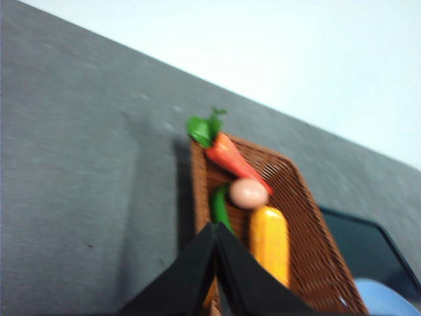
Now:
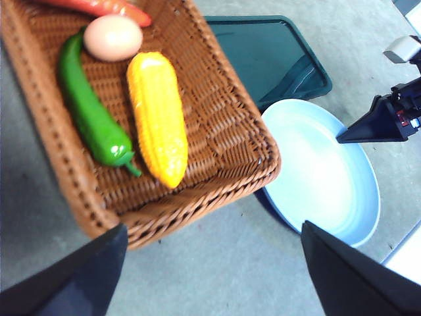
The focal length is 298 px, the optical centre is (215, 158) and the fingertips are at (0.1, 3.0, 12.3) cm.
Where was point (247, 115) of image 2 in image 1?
[341, 279]
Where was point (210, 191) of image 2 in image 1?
out of view
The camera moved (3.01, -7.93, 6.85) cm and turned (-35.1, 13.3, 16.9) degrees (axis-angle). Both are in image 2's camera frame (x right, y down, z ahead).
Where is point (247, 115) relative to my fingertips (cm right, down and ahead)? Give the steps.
Match in image 1: (341, 279)
Lens distortion: small
With the camera's turn undone = (341, 279) rotated by (35.1, -13.3, -16.9) degrees = (263, 61)
Shift in y = 61 − 115 = -54 px
Pixels from centre = 61 − 158 = -97 px
Depth = (focal length × move down − pixels from centre × move ahead) / shift = (298 × (-7.93) − (-97) × 6.85) / (-54) = (-2363.14 − (-664.45)) / (-54) = -1698.69 / (-54) = 31.5 cm
Right of the camera = (x − centre x) × depth / focal length = (247 − 215) × 31.5 / 298 = 3.4 cm
Down from the camera = (y − centre y) × depth / focal length = (115 − 158) × 31.5 / 298 = -4.5 cm
Offset = (right, down, depth) − fingertips = (3.4, -4.5, 31.5) − (0.1, 3.0, 12.3) = (3.3, -7.5, 19.2) cm
Between the fingers? no
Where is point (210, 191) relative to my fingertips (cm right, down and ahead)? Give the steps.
Match in image 1: out of view, so can't triangulate
Depth by eye ≈ 25.6 cm
Right of the camera = (x − centre x) × depth / focal length = (210 − 215) × 25.6 / 298 = -0.4 cm
Down from the camera = (y − centre y) × depth / focal length = (191 − 158) × 25.6 / 298 = 2.8 cm
Offset = (right, down, depth) − fingertips = (-0.4, 2.8, 25.6) − (0.1, 3.0, 12.3) = (-0.5, -0.2, 13.3) cm
Between the fingers? no
